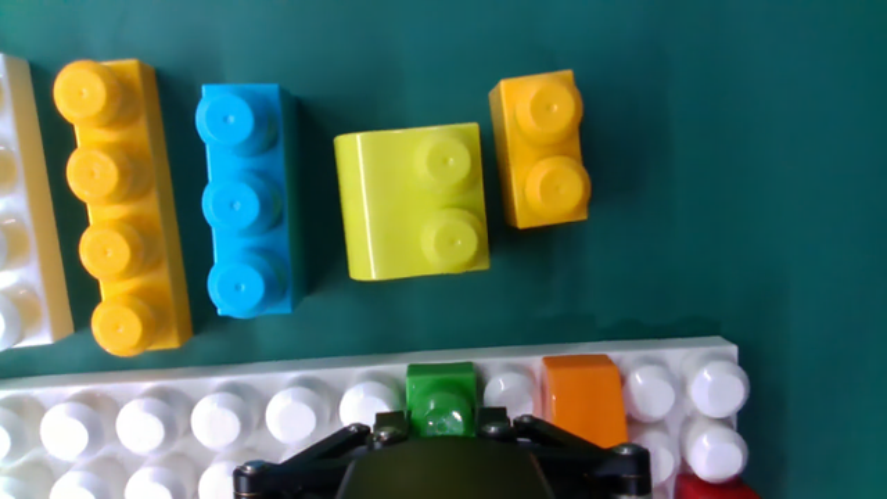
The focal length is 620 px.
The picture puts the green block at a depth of 235 mm.
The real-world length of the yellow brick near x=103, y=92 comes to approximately 119 mm.
